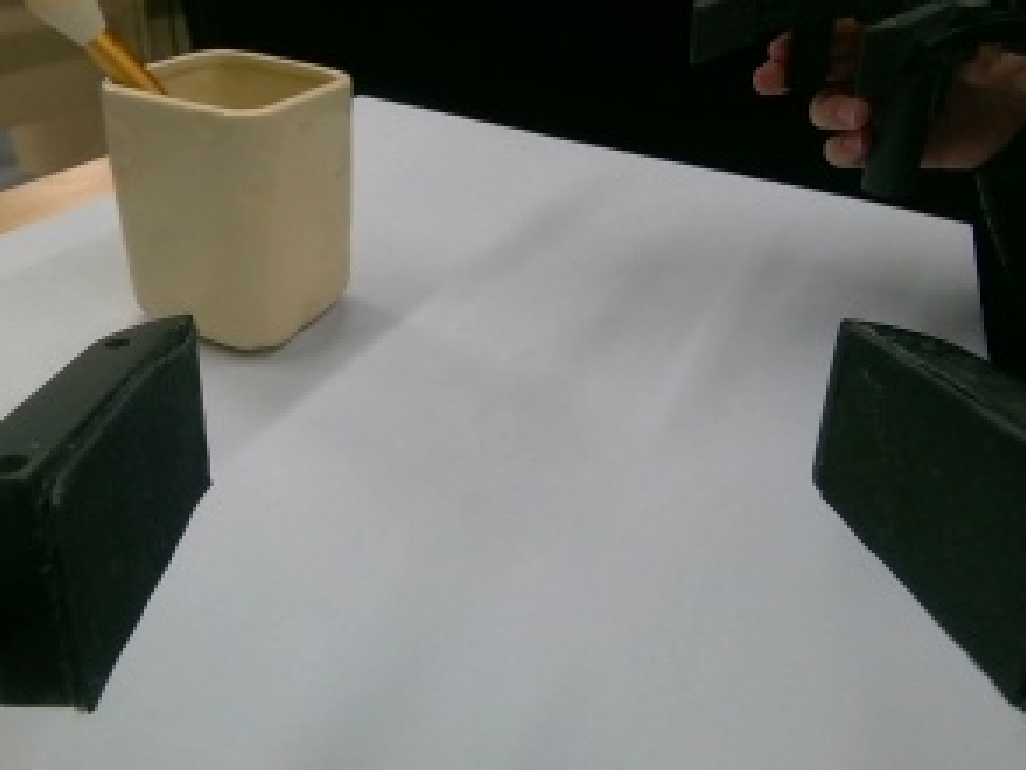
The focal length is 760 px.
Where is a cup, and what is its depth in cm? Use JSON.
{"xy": [229, 148], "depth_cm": 28.5}
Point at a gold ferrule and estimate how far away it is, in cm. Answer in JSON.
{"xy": [106, 47], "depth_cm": 29.4}
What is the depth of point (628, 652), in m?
0.227
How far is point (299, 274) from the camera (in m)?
0.332
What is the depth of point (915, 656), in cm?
23.1
